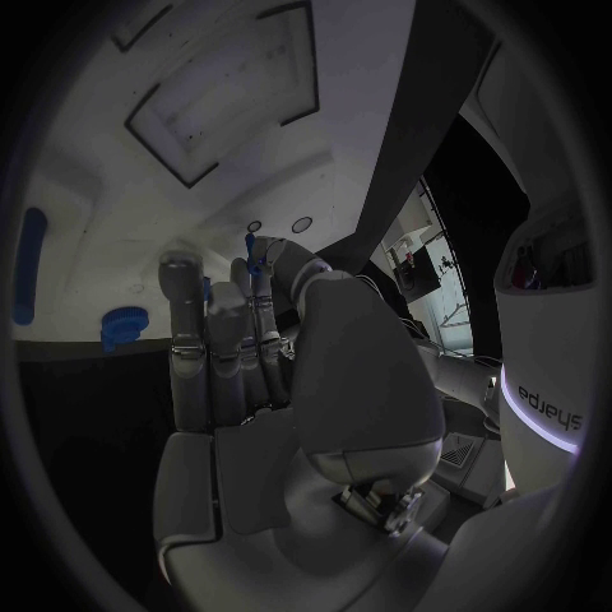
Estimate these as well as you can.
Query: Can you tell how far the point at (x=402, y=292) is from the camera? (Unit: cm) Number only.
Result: 158.2
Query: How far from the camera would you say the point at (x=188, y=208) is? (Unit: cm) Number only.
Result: 9.0
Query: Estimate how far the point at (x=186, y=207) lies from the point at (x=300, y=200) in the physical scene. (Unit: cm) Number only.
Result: 8.6
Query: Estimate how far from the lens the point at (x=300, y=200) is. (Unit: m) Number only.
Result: 0.132
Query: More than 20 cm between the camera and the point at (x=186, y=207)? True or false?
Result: False.
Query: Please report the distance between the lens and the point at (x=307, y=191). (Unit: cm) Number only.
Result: 12.6
